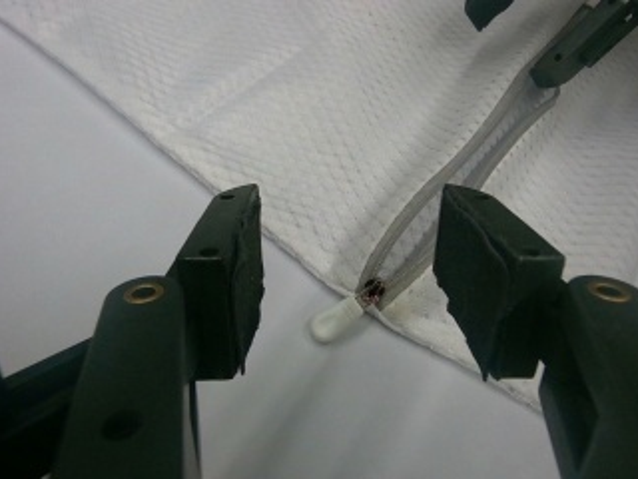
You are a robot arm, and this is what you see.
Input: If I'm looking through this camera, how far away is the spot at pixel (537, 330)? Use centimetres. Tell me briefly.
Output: Along the camera's viewing axis, the spot at pixel (537, 330) is 8 cm out.
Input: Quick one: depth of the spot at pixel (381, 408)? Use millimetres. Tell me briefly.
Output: The range from the camera to the spot at pixel (381, 408) is 143 mm.
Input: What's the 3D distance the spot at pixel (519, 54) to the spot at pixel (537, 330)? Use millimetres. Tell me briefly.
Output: distance from the spot at pixel (519, 54) to the spot at pixel (537, 330) is roughly 216 mm
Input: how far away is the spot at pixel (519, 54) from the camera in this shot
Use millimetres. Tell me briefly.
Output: From where the picture was taken, the spot at pixel (519, 54) is about 243 mm away.
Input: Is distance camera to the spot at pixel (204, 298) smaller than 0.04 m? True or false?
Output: false
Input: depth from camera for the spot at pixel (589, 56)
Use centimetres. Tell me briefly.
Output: The distance between the lens and the spot at pixel (589, 56) is 19 cm.
